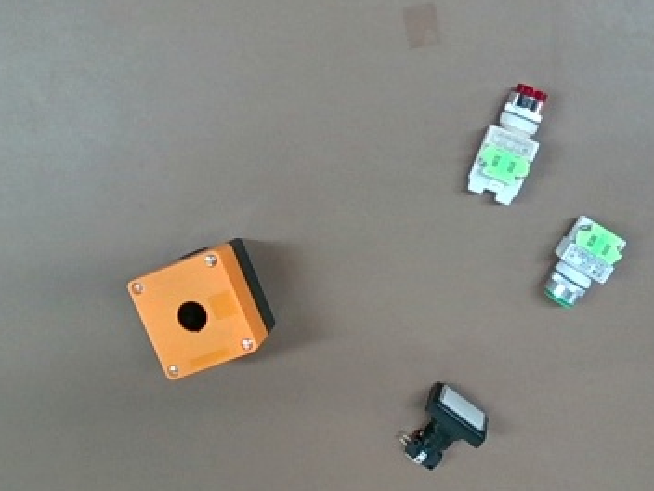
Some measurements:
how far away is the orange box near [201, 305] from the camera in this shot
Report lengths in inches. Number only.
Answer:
19.8
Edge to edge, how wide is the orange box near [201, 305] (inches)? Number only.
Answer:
3.5
